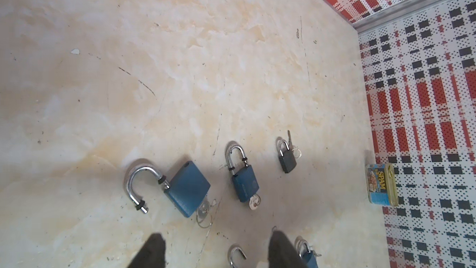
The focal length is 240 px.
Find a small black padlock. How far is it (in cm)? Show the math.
Position in the image: (286, 160)
Edge pixels: (279, 137), (294, 167)
Span in pixels = √((294 - 279)² + (167 - 137)²) = 34 px
Real span ≈ 5.5 cm
Distance = focal length · real span / span in pixels = 240 · 5.5 / 34 = 38.8 cm
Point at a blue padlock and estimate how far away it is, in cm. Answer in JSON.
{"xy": [188, 188], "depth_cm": 26.4}
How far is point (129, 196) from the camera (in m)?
0.235
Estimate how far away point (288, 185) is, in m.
0.407
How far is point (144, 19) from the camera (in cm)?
28.2
